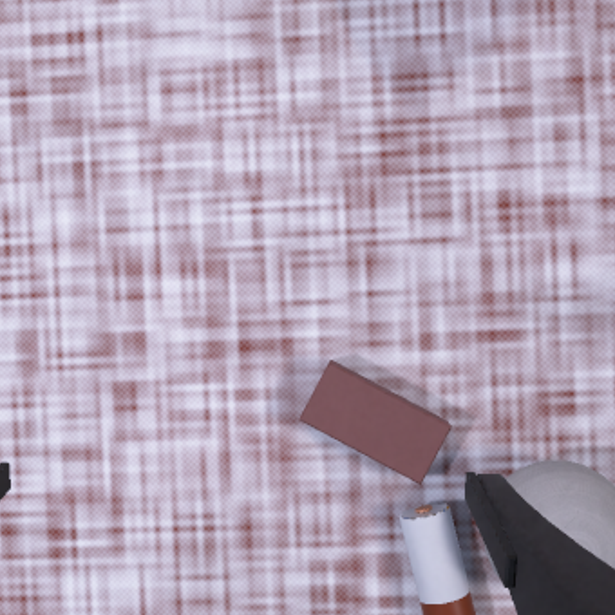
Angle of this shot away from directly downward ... 4°
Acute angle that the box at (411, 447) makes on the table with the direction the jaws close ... 27°
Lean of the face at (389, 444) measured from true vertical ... 90°
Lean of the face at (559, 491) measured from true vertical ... 41°
